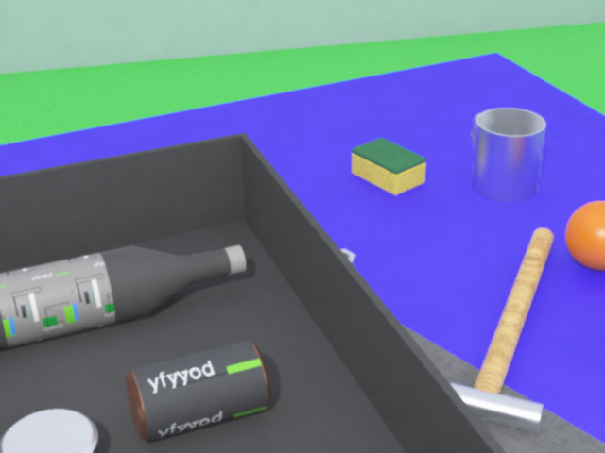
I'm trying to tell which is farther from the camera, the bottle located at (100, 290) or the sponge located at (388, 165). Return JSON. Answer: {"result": "sponge"}
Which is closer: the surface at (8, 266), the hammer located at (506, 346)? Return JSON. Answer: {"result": "hammer located at (506, 346)"}
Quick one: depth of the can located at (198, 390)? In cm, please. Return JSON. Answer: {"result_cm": 89.7}
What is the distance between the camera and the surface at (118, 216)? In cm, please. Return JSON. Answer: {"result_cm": 119.2}
